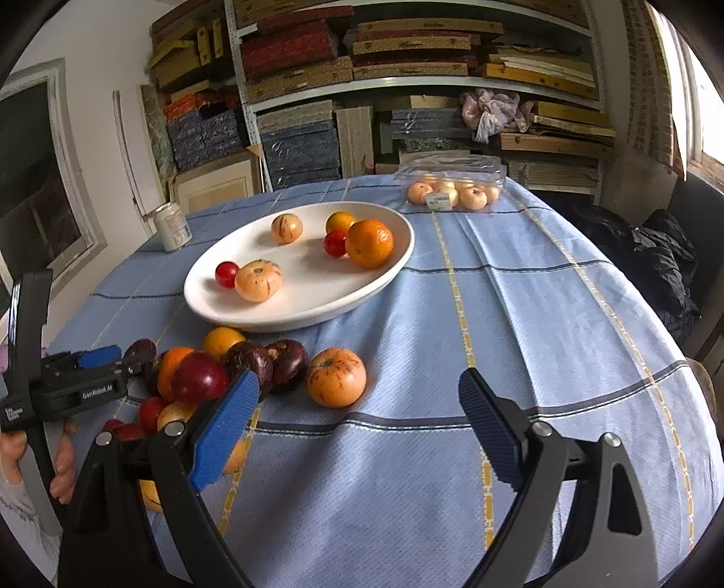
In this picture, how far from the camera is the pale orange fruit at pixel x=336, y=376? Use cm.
16.0cm

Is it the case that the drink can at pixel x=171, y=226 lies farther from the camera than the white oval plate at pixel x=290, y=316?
yes

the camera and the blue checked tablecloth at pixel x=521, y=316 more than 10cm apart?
yes

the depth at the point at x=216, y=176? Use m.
1.242m

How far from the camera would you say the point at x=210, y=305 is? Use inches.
10.1in

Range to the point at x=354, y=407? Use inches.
6.4in

